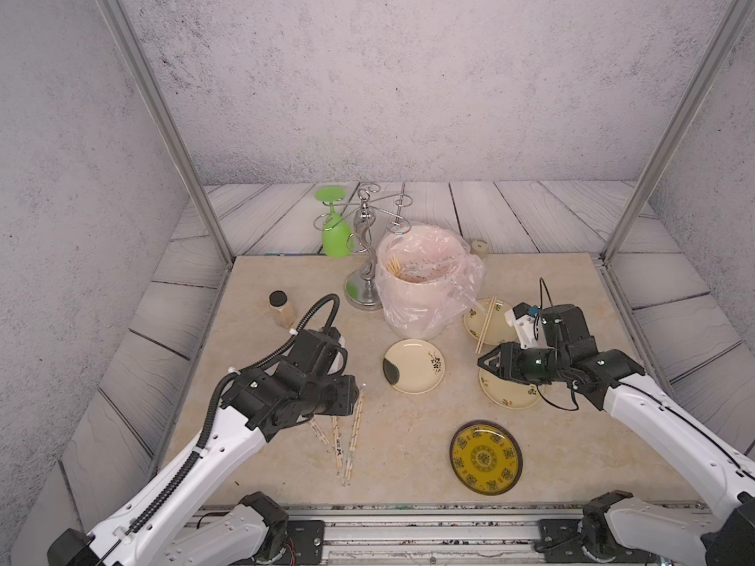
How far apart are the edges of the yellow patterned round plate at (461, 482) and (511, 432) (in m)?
0.151
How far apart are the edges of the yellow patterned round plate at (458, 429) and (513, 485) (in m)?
0.149
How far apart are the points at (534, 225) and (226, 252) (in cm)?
94.0
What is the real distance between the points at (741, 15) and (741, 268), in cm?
48.1
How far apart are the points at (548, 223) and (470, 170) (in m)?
0.308
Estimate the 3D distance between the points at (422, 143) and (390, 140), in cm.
8.0
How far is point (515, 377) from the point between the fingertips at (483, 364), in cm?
10.8
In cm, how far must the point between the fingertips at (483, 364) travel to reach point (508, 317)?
10.8
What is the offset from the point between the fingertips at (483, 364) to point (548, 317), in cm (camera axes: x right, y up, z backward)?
7.1, 10.7, 15.9
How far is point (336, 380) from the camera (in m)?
0.671
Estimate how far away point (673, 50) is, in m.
0.840
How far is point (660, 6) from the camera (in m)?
0.780
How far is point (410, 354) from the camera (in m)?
1.008
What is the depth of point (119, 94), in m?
0.798
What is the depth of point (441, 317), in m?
0.881
